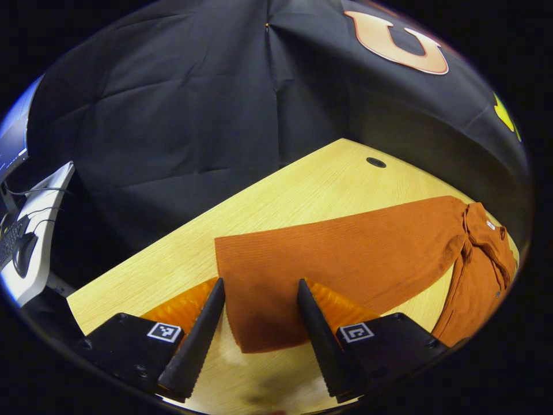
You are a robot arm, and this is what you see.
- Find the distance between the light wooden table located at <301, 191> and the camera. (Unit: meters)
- 0.257 m
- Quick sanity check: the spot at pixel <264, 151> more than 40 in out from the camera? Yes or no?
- No
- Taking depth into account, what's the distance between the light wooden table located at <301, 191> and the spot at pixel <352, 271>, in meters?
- 0.144 m
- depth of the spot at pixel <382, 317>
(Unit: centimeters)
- 6.8 cm
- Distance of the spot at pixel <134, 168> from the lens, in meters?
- 0.418 m
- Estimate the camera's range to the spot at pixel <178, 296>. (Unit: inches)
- 3.8 in
